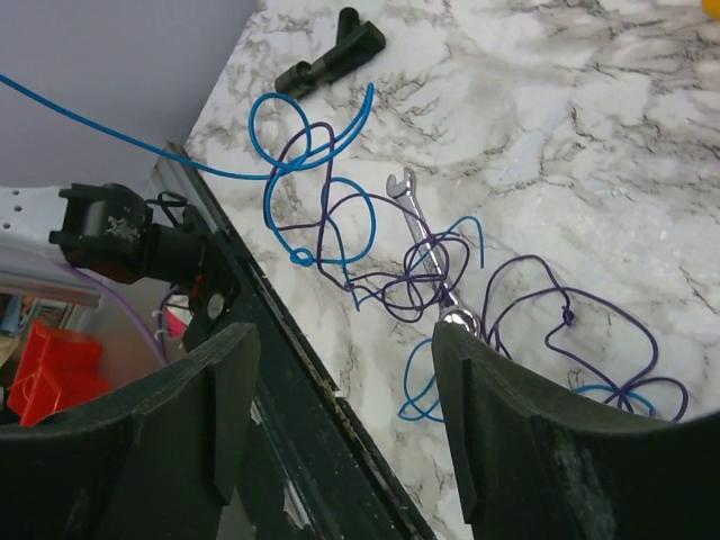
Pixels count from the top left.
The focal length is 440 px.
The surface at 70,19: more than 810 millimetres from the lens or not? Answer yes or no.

no

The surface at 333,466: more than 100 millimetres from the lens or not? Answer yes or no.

yes

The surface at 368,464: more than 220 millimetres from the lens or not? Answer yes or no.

yes

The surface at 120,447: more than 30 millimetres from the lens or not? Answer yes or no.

yes

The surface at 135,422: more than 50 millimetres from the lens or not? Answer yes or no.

yes

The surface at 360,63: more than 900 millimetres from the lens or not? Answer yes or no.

no

